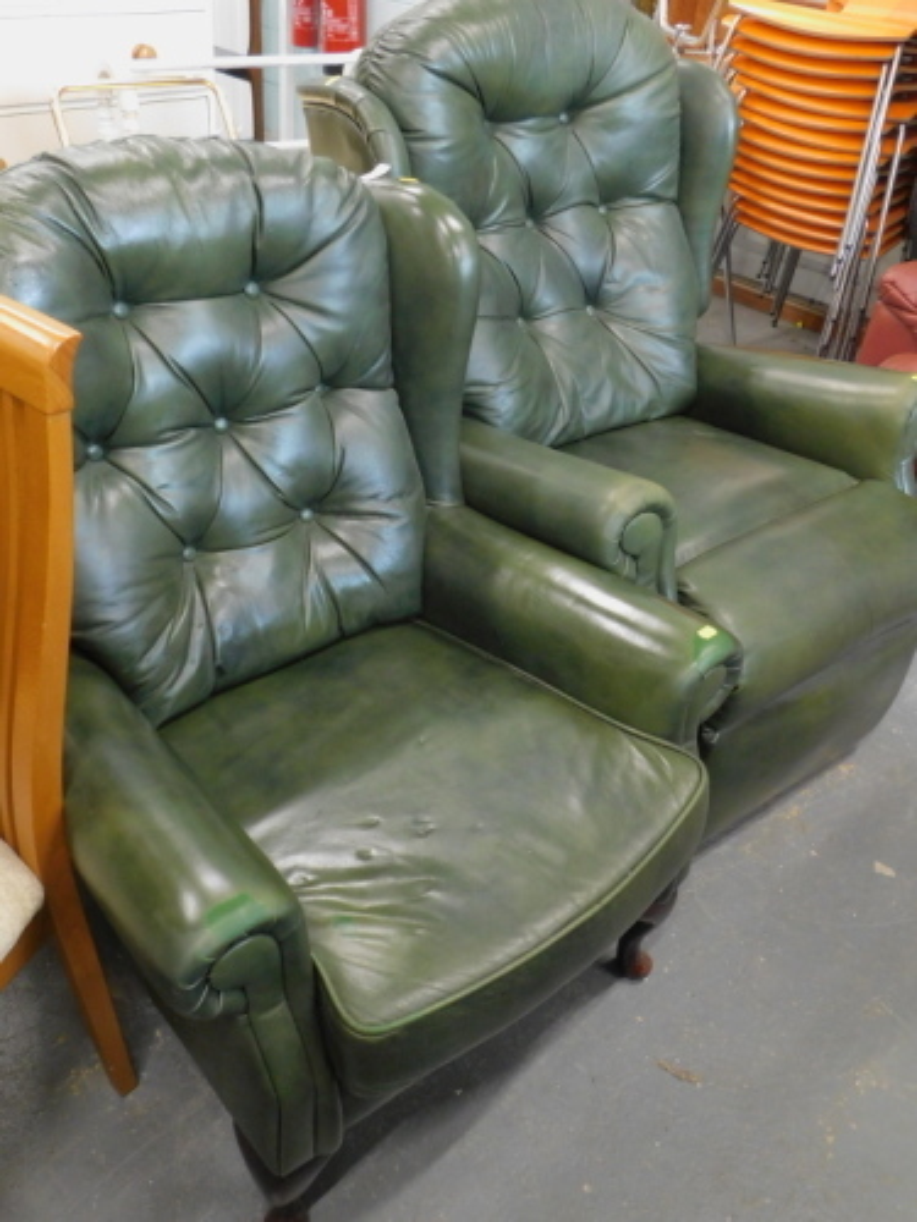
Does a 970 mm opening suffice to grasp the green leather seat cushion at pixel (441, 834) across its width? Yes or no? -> Yes
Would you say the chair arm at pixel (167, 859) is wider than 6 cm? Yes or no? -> Yes
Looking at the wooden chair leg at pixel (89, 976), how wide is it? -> 3.5 cm
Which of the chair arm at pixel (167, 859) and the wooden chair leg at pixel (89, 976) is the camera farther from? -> The wooden chair leg
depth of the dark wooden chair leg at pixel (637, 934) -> 199.9 cm
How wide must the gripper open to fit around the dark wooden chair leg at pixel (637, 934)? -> 4.5 cm
